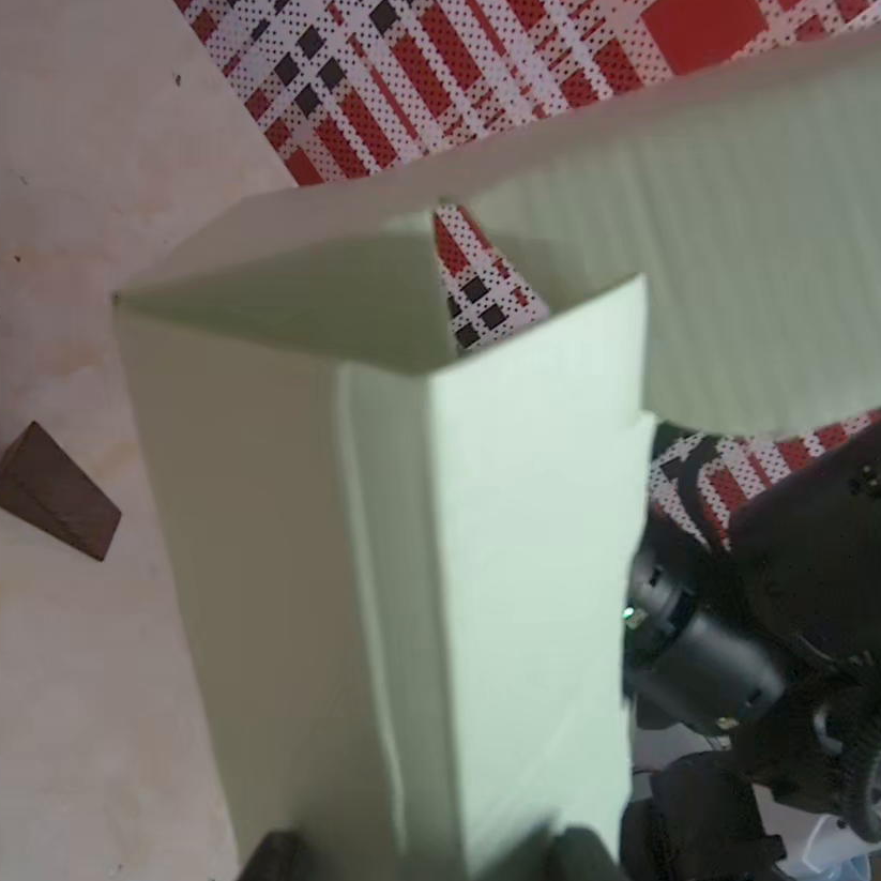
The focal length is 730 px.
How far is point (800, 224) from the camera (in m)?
0.07
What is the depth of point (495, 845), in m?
0.08
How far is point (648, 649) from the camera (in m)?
0.24
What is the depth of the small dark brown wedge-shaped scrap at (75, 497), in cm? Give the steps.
Real span ≈ 6.3 cm
Edge pixels: (2, 455), (118, 522)
Apparent span = √((118 - 2)² + (522 - 455)²) = 134 px
Depth = focal length · real span / apparent span = 730 · 6.3 / 134 = 34.3 cm
